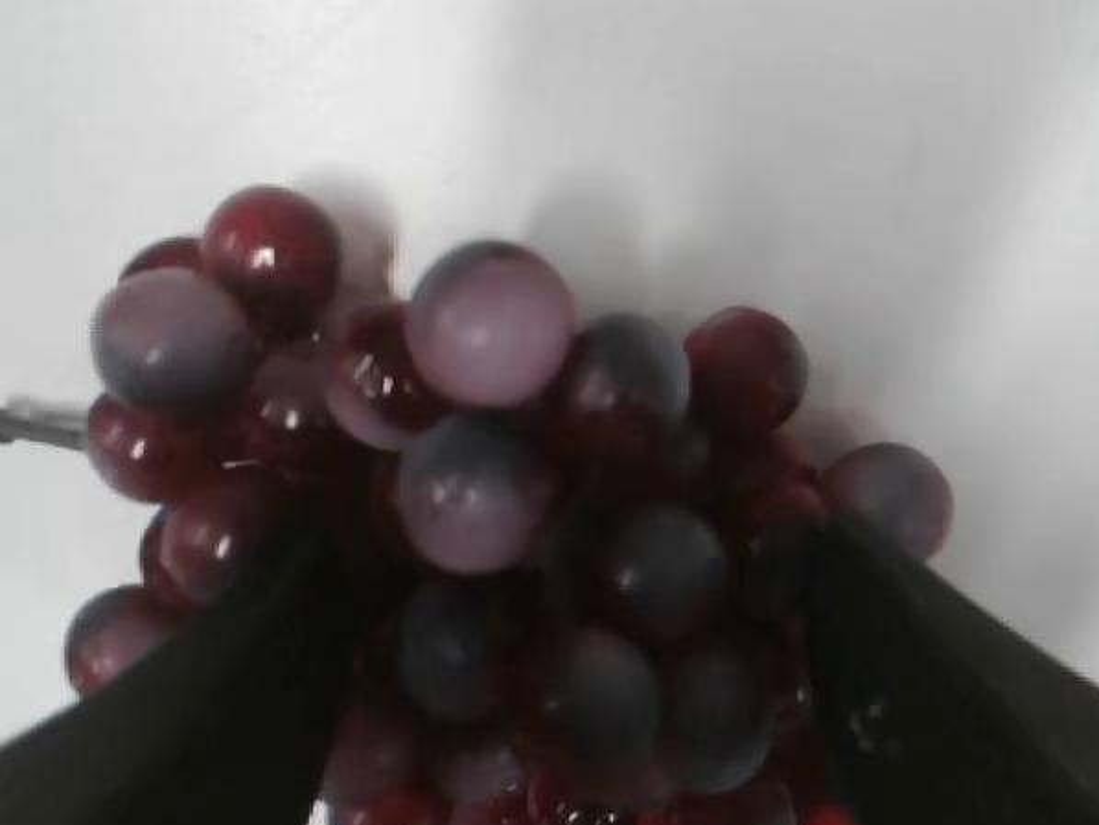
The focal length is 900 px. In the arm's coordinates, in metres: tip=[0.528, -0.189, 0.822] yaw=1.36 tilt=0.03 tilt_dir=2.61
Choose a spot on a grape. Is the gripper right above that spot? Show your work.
Grape: at (475, 499)
Spot straight below the gripper: (584, 596)
Error right in the picture ~ -0.011 m
Error up in the picture ~ 0.024 m
Picture right, in the arm's axes = (cos(yaw), sin(yaw)) = (cos(1.36), sin(1.36)) = (0.209, 0.978)
Picture up, in the arm's axes = (-sin(yaw), cos(yaw)) = (-0.978, 0.209)
Move = error right * picture right + error up * picture up = -0.011 * (0.209, 0.978) + 0.024 * (-0.978, 0.209) = (-0.026, -0.006) m
Goal = tip + move = (0.528, -0.189) + (-0.026, -0.006) = (0.502, -0.195) m
Distance to move = sqrt((-0.026)**2 + (-0.006)**2) = 0.027 m
Lined up (within 0.02 m)? 0.027 >= 0.02, so no
